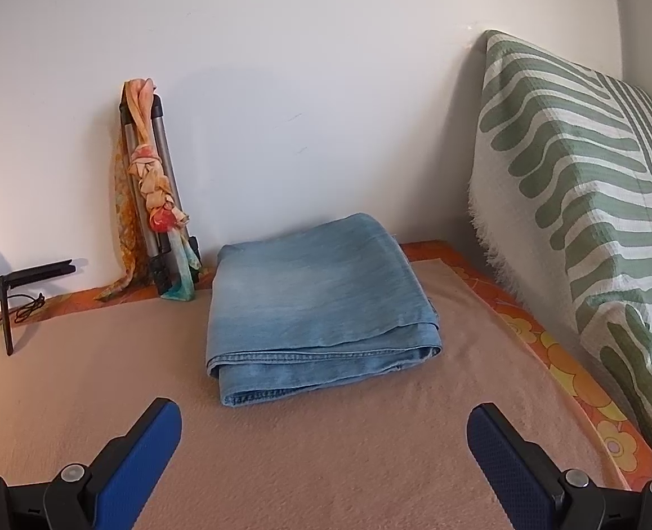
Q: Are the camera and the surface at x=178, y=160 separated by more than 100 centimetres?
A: Nope
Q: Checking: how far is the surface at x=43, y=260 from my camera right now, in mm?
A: 486 millimetres
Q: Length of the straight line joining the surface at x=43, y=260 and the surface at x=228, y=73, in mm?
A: 460 millimetres
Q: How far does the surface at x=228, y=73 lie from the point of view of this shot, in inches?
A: 17.6 inches
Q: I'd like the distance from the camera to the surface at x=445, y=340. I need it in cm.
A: 38.0 centimetres
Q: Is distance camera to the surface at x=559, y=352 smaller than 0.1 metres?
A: Nope
